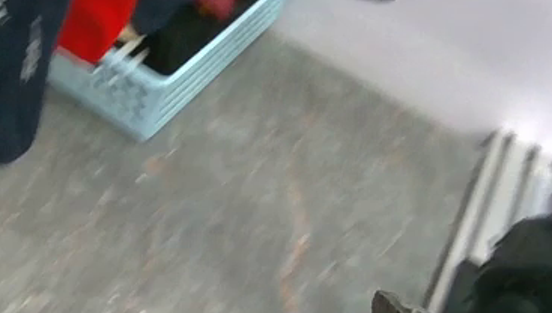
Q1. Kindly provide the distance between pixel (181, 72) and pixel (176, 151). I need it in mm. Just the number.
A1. 84

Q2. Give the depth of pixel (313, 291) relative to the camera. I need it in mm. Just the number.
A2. 548

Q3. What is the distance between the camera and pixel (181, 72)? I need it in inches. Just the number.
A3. 21.6

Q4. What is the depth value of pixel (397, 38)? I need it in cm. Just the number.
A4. 75.4

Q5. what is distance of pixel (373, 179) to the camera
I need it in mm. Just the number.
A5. 659

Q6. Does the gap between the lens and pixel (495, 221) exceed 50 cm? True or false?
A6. True.

